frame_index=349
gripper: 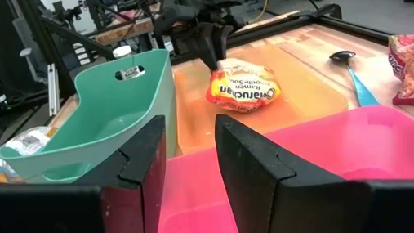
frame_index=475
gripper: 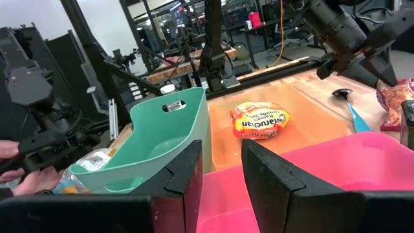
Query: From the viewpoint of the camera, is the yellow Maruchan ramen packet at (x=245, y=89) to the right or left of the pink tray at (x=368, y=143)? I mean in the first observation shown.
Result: Left
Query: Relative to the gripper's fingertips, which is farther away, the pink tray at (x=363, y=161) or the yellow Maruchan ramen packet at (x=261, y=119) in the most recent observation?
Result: The yellow Maruchan ramen packet
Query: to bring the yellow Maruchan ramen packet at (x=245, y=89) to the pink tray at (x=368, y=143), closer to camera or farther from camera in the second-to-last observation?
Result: Closer
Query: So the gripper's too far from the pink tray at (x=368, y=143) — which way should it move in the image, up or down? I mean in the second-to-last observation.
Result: Down
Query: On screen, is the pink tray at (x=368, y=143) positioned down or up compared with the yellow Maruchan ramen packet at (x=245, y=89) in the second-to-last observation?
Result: Down
